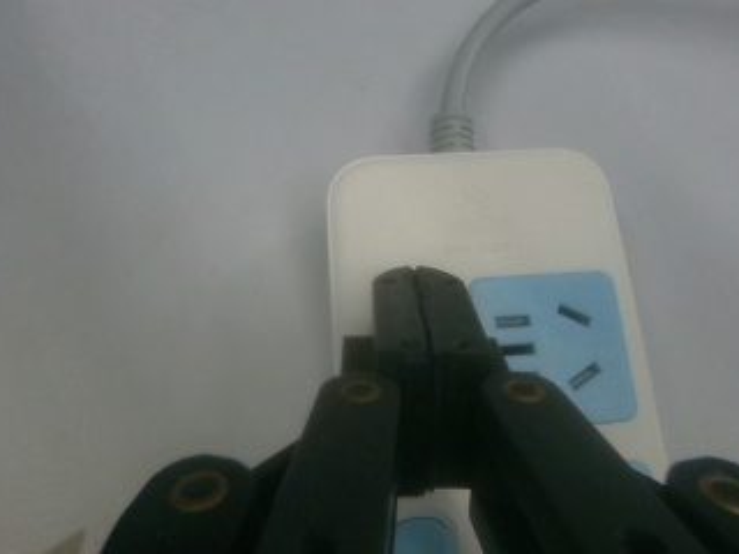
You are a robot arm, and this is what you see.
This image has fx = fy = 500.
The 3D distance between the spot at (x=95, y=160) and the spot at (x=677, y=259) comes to 18 cm.
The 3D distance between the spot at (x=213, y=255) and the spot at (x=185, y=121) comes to 4 cm.
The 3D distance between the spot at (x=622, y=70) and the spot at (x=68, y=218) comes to 18 cm.
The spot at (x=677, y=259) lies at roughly 15 cm from the camera.
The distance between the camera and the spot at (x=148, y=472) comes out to 13 cm.
